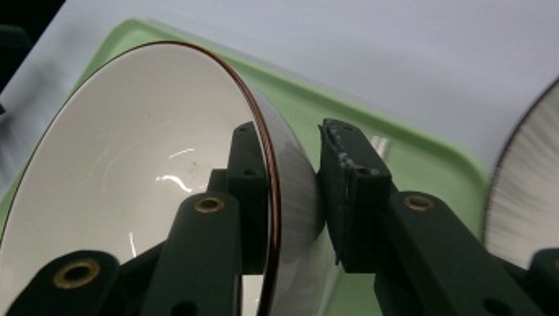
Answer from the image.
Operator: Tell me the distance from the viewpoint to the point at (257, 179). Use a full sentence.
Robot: The camera is separated from the point at (257, 179) by 7.8 cm.
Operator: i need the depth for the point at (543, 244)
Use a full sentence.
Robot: Seen from the camera, the point at (543, 244) lies at a depth of 12.7 cm.
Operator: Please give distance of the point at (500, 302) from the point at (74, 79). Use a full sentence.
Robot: As the crow flies, the point at (500, 302) to the point at (74, 79) is 45.3 cm.
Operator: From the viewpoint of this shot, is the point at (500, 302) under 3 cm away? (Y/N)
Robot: N.
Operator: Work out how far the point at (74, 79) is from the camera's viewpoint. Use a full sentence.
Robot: The depth of the point at (74, 79) is 40.0 cm.
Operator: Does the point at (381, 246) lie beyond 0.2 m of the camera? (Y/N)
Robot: N.
